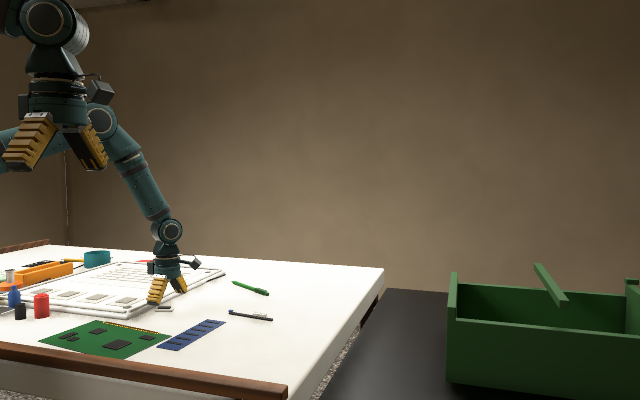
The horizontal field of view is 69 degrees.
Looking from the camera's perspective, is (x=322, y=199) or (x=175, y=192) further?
(x=175, y=192)

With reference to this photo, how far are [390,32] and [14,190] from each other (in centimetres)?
313.2

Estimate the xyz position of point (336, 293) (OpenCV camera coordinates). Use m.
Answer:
(0.053, 0.299, 1.494)

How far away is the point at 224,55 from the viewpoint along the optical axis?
361.8 cm

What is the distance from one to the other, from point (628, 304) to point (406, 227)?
2072 millimetres

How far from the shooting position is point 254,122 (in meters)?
3.59

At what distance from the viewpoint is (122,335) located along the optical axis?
112.1cm

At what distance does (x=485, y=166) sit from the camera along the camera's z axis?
3.12 meters

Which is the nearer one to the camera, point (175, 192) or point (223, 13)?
point (223, 13)

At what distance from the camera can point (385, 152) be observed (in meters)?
3.31

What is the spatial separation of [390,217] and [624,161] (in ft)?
4.90

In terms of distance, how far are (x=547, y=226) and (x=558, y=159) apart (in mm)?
437

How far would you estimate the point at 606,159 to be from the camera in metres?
2.91

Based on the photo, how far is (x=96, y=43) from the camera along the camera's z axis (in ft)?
12.98

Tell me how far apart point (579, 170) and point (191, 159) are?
280.8cm

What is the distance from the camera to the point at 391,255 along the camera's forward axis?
11.013ft

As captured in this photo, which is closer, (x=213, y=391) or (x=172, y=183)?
(x=213, y=391)

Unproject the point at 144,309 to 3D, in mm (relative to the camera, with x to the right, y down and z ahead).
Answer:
(-485, 303, 1292)

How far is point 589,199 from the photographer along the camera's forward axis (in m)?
2.96

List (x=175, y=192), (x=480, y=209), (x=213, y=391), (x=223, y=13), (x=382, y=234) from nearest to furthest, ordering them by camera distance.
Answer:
1. (x=213, y=391)
2. (x=480, y=209)
3. (x=382, y=234)
4. (x=223, y=13)
5. (x=175, y=192)

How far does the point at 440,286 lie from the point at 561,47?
173.7cm

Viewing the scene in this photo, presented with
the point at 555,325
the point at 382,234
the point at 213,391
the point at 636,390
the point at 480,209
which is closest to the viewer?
the point at 213,391

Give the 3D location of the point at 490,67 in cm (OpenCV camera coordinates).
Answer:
(111.9, -87.0, 306.6)
